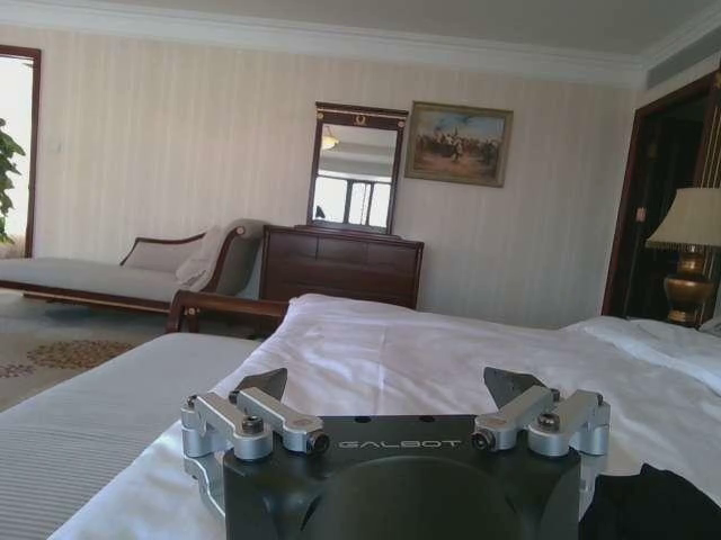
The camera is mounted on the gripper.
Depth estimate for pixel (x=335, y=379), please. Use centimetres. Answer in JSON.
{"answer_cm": 83.4}
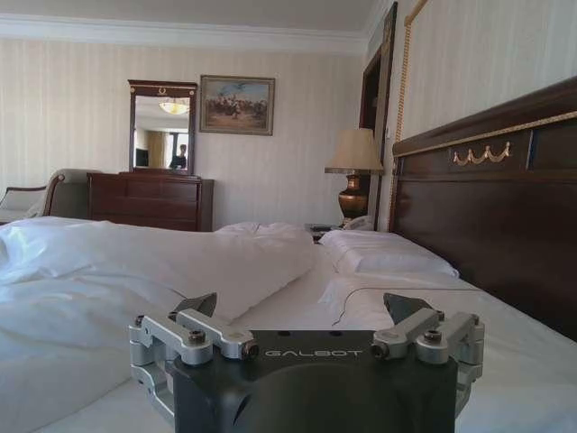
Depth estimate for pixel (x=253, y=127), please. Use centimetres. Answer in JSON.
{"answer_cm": 382.9}
